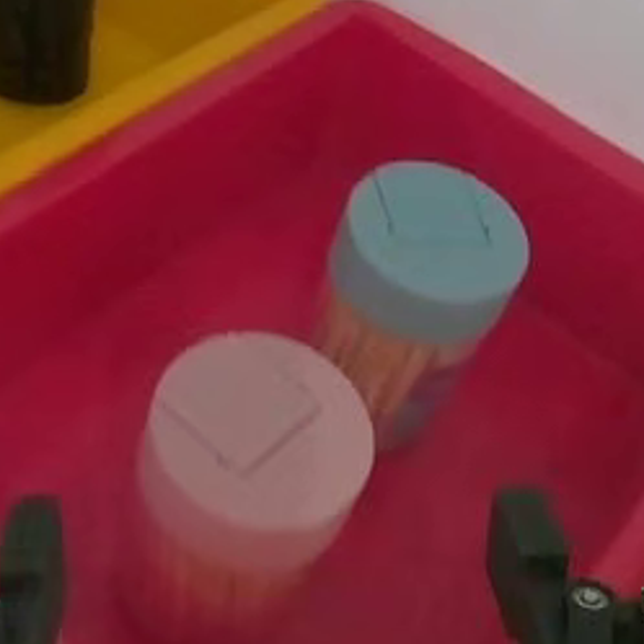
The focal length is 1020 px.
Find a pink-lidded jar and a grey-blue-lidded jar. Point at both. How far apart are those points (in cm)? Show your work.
Pink-lidded jar: at (254, 466), depth ≈ 21.0 cm
Grey-blue-lidded jar: at (430, 252), depth ≈ 25.6 cm
Offset across the image ≈ 6.5 cm
Depth offset = 25.6 - 21.0 = 4.6 cm
Straight-line distance = sqrt(offset across the image^2 + depth offset^2) = sqrt(6.5^2 + 4.6^2) = 8.0 cm
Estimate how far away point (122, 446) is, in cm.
29.7
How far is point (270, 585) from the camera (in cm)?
22.4
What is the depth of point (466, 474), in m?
0.307
